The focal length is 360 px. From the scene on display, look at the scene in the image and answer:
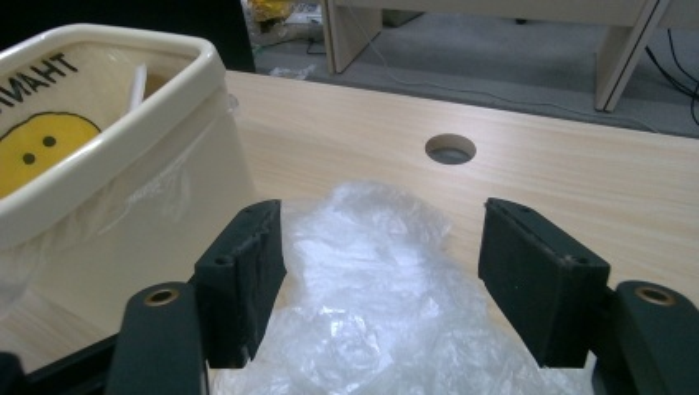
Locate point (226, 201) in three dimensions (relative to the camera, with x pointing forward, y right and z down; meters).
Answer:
(0.246, -0.083, 0.002)

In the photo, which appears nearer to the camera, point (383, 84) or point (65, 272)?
point (65, 272)

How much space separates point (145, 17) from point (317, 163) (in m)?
1.31

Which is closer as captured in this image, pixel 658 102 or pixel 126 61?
pixel 126 61

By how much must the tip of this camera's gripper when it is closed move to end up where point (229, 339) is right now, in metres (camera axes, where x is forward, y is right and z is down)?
(-0.042, -0.032, 0.020)

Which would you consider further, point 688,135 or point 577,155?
point 688,135

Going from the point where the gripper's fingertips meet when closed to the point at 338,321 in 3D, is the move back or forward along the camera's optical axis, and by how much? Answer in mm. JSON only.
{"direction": "forward", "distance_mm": 67}

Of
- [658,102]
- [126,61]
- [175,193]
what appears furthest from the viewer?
[658,102]

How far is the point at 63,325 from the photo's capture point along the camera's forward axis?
0.859ft

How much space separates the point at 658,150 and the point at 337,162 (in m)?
0.31

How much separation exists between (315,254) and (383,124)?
0.23 metres

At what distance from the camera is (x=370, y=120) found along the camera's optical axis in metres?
0.41

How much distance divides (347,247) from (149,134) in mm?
121

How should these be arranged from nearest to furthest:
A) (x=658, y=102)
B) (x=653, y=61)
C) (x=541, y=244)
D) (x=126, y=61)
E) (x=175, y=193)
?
1. (x=541, y=244)
2. (x=175, y=193)
3. (x=126, y=61)
4. (x=658, y=102)
5. (x=653, y=61)

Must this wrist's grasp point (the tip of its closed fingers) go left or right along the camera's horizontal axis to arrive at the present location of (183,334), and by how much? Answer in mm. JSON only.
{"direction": "left", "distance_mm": 34}

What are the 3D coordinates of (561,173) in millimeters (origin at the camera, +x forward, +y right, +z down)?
(325, 195, -23)

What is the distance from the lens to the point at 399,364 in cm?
15.5

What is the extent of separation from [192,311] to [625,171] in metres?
0.38

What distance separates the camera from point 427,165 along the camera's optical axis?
347mm

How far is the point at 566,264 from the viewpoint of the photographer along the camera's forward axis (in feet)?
0.22

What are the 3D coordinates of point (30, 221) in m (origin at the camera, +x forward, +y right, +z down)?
(0.141, -0.126, 0.009)

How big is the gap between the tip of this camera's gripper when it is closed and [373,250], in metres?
0.10

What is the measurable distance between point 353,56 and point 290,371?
1931 mm

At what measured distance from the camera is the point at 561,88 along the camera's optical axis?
1.58 metres

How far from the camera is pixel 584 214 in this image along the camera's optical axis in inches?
11.43

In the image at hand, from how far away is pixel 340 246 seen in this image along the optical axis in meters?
0.21

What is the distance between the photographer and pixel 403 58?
74.17 inches
